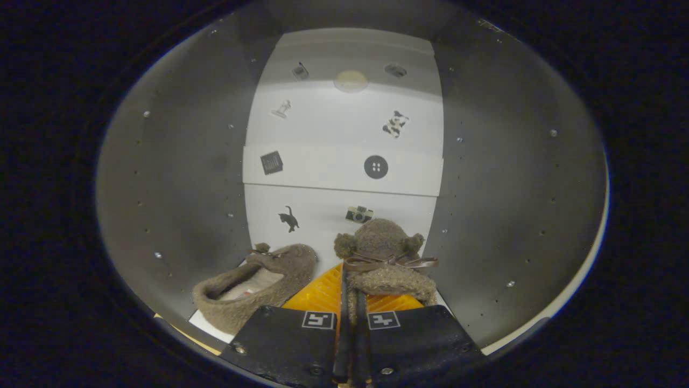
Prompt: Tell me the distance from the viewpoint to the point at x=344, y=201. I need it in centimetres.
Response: 29.1 cm

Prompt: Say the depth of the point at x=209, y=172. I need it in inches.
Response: 7.2 in

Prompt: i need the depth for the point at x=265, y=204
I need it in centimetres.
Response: 29.3 cm

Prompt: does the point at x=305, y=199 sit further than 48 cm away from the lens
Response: no

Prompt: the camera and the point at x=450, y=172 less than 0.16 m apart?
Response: no

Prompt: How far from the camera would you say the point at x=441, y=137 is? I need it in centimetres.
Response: 26.6 cm

